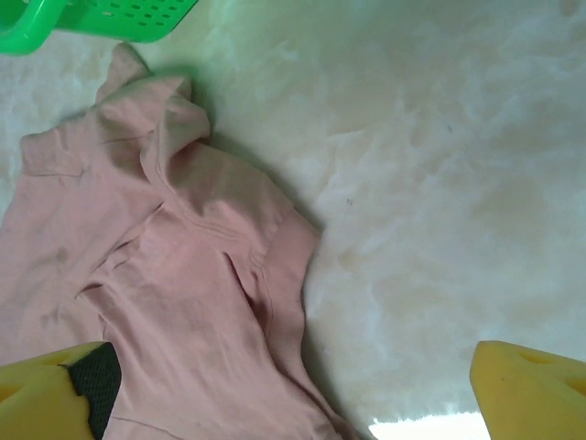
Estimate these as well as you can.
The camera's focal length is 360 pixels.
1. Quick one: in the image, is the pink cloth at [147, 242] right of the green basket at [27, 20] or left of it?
right
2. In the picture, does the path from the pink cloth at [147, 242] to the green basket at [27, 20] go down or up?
up
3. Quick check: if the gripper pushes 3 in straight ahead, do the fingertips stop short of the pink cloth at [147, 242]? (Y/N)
Y.
